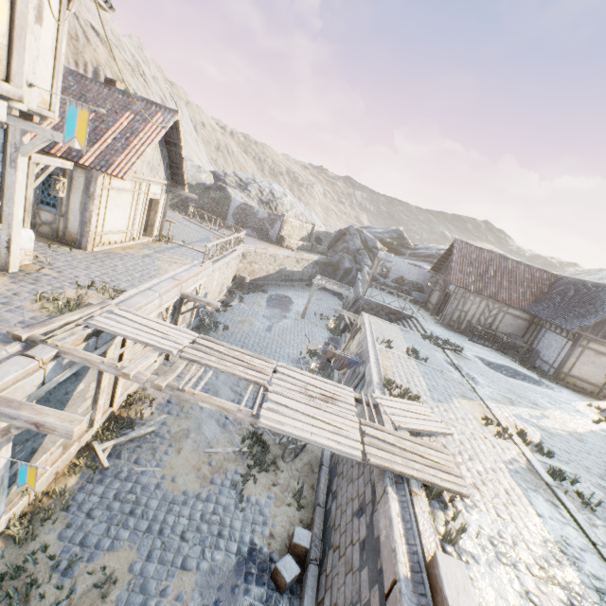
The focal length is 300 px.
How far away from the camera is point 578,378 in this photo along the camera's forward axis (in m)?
17.0

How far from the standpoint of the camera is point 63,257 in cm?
1007

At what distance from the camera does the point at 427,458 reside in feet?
20.1

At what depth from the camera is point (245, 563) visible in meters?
6.51

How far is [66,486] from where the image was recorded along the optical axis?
6633mm

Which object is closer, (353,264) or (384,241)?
(353,264)

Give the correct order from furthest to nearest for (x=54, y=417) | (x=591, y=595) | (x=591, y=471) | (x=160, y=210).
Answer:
(x=160, y=210), (x=591, y=471), (x=591, y=595), (x=54, y=417)

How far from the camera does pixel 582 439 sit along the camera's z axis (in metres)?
10.6

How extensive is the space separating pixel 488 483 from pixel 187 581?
643cm

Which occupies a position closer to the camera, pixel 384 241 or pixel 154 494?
pixel 154 494

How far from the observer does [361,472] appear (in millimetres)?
7148

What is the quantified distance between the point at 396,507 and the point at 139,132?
1422cm

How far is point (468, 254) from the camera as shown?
22.3m

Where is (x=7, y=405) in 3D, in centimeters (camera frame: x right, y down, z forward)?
(-414, 144, 424)

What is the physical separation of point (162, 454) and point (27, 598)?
3.45m

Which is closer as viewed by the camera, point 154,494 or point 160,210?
point 154,494

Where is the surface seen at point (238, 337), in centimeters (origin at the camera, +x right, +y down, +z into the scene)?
(-351, 187, 1638)

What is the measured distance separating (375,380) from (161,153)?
44.3 feet

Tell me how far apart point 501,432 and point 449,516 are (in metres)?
5.01

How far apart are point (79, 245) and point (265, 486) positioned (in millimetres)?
10521

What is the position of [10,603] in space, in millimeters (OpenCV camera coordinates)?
(-4621, 4756, 4793)

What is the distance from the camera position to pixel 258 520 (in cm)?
748

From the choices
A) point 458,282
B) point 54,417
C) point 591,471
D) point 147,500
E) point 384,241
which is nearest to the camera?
point 54,417
